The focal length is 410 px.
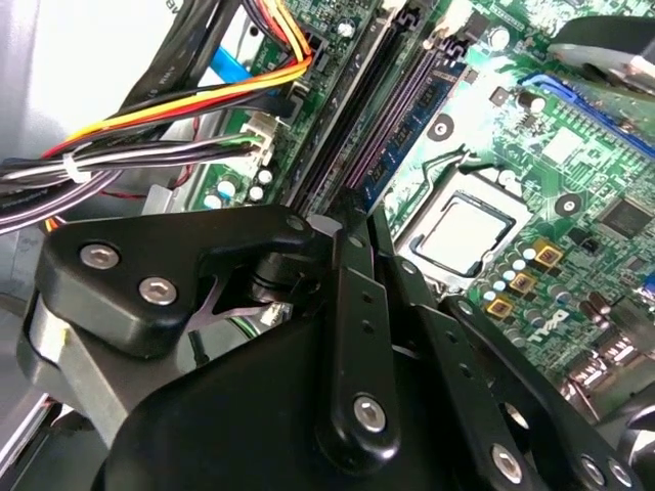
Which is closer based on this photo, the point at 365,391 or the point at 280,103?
the point at 365,391

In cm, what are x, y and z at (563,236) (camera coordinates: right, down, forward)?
(11.8, -0.3, 20.0)

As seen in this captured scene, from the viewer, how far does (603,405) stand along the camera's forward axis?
22.9 cm

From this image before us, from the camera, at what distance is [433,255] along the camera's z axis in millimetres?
198

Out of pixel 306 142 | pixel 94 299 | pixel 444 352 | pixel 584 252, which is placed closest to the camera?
pixel 94 299

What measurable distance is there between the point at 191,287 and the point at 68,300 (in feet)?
0.068

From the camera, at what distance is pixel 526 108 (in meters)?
0.168

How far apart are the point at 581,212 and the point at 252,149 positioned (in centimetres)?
15.7

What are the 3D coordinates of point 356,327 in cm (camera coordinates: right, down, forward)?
(0.6, 1.8, 8.4)

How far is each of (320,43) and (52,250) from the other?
0.105m

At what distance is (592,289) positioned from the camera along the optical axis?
0.216 m

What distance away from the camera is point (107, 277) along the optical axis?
7.1 centimetres

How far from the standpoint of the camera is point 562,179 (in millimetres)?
184

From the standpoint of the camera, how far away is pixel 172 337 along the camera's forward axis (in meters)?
0.072

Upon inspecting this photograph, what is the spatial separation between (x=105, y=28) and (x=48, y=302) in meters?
0.146

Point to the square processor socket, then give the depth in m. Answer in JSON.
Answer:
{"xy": [455, 230], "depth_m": 0.192}

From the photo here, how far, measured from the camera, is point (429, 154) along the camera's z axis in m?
0.179

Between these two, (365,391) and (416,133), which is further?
(416,133)
